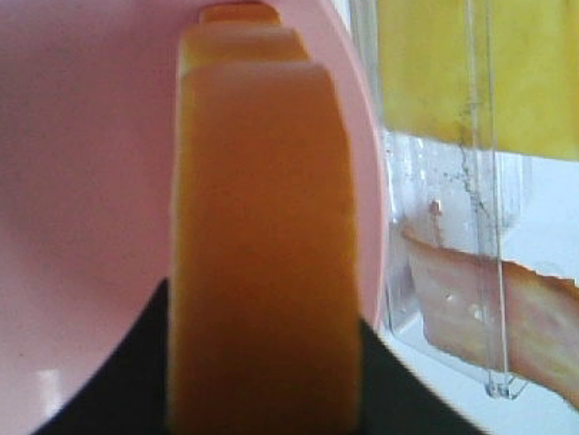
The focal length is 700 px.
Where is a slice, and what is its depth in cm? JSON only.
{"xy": [263, 377], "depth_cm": 7.0}
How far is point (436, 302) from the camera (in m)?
0.27
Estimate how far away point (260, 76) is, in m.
0.08
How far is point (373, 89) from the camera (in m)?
0.26
